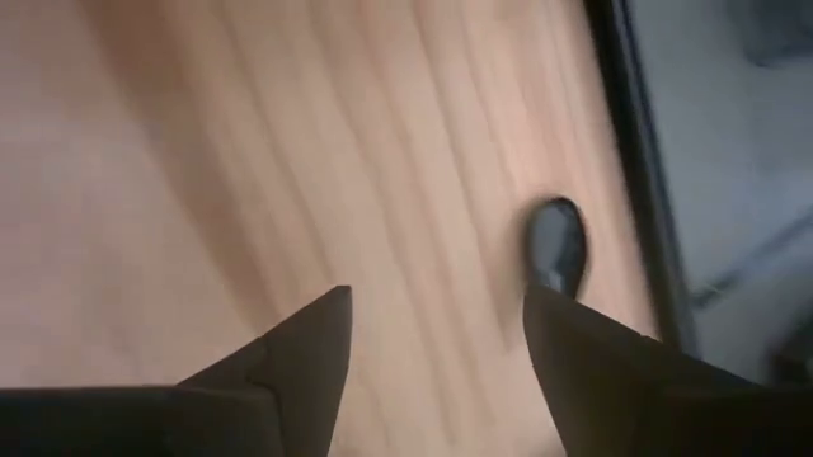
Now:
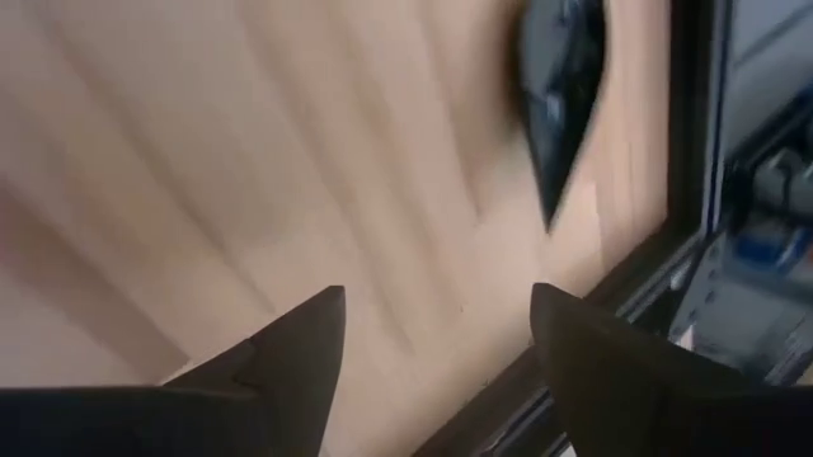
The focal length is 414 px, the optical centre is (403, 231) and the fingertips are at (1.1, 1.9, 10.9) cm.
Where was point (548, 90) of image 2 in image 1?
[551, 269]
